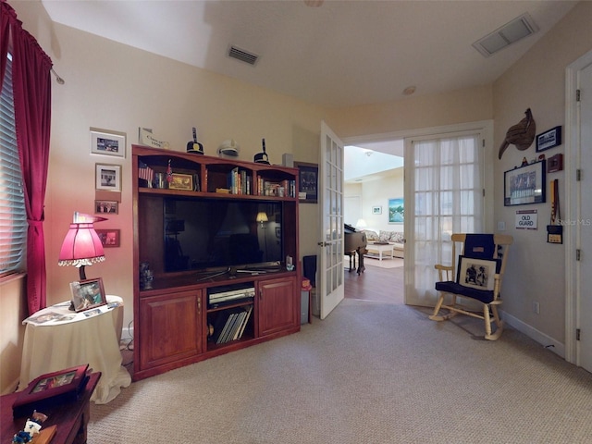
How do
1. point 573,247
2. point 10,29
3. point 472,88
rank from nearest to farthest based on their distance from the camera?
point 10,29 → point 573,247 → point 472,88

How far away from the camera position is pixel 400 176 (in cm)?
865

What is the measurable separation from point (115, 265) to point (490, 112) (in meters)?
4.60

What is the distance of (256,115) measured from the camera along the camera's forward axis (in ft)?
9.68

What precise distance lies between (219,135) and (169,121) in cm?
51

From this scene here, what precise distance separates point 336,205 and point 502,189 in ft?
6.41

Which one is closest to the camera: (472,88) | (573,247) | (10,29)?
(10,29)

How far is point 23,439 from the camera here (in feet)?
2.54

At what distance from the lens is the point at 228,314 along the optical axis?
227 cm

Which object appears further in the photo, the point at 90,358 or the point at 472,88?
the point at 472,88

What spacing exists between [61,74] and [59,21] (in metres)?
0.44

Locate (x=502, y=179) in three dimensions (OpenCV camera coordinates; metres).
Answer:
(2.45, -0.50, 2.79)

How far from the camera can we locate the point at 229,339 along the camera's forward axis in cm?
224

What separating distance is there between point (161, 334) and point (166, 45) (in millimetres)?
2646

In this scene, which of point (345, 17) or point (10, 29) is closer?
point (10, 29)

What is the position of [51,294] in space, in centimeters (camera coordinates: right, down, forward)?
(-215, 64, 207)

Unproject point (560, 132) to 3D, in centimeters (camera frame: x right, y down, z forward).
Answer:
(233, -79, 209)

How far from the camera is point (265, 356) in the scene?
6.82ft

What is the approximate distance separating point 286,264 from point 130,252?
1.56 m

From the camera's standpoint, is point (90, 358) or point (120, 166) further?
point (120, 166)

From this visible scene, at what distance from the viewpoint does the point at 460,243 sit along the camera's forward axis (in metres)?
3.12

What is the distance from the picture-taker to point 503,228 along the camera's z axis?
9.14ft

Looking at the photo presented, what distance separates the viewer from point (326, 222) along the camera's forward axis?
9.60 ft
